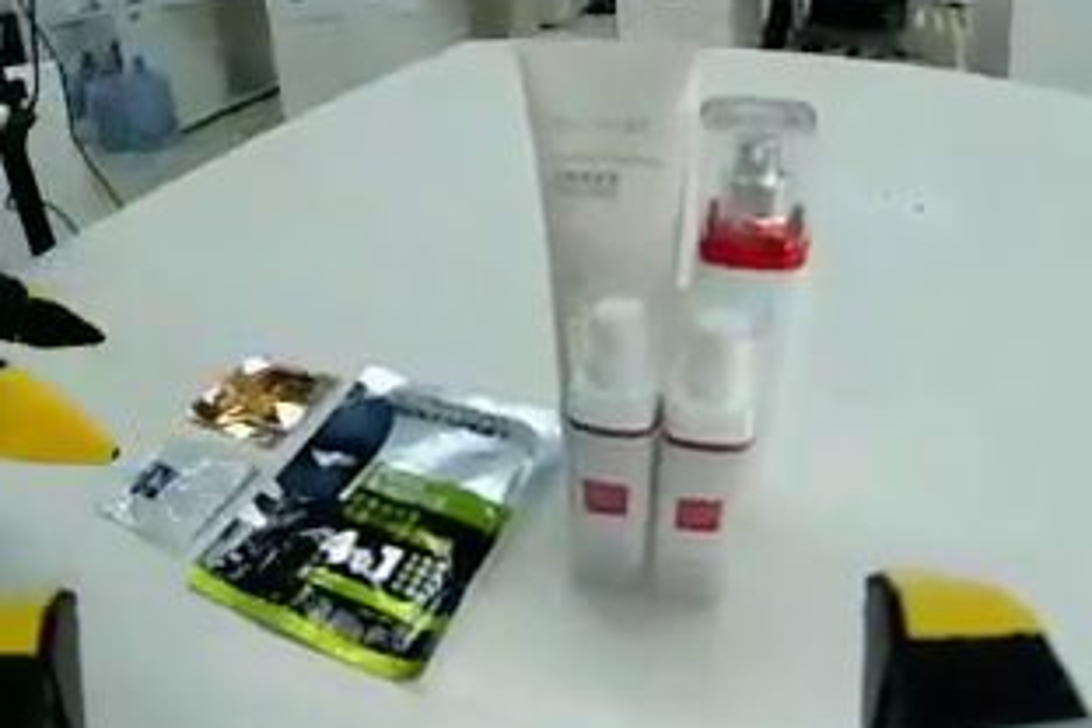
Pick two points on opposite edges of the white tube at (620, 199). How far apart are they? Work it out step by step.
Physical size ≈ 4.7 cm
Endpoints: (544, 210), (683, 191)
Size in the image = √((683 − 544)² + (210 − 191)²) = 140 px
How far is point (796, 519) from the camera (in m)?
0.267
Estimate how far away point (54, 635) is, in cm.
8.0
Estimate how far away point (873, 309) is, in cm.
39.4
